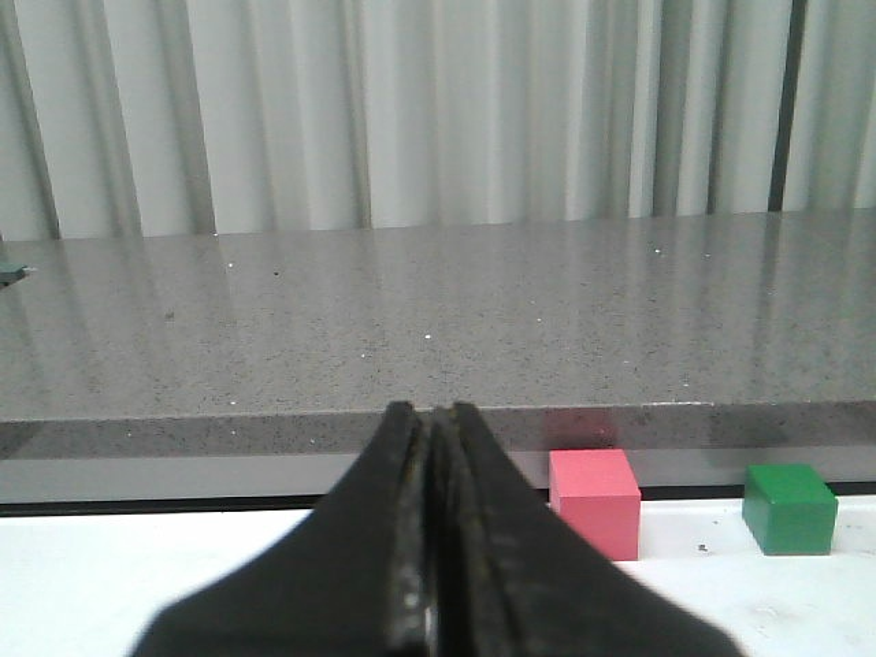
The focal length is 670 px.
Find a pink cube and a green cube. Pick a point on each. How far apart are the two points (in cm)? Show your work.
Pink cube: at (594, 489), depth ≈ 50.4 cm
Green cube: at (789, 507), depth ≈ 49.7 cm
Offset across the image ≈ 14.1 cm
Depth offset = 50.4 − 49.7 = 0.7 cm
Straight-line distance = √(offset across the image² + depth offset²) = √(14.1² + 0.7²) = 14.1 cm
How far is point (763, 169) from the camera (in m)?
1.119
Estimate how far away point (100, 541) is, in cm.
57.2
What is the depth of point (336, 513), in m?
0.081
